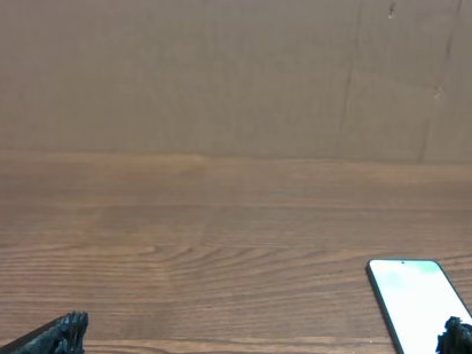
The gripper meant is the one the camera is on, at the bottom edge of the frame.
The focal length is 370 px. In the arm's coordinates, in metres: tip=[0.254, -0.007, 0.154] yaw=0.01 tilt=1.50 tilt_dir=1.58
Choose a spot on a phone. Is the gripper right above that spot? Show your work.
Phone: pixel (418, 297)
Spot straight below the gripper: below the picture
Offset right in the picture ≈ 0.147 m
Offset up in the picture ≈ 0.187 m
Picture right, in the arm's axes = (cos(yaw), sin(yaw)) = (cos(0.01), sin(0.01)) = (1.000, 0.010)
Picture up, in the arm's axes = (-sin(yaw), cos(yaw)) = (-0.010, 1.000)
Move = offset right · picture right + offset up · picture up = 0.147 · (1.000, 0.010) + 0.187 · (-0.010, 1.000) = (0.145, 0.188) m
Target = tip + move = (0.254, -0.007) + (0.145, 0.188) = (0.399, 0.181) m
Length of the move = √(0.145² + 0.188²) = 0.237 m
Lined up (within 0.02 m)? 0.237 ≥ 0.02, so no
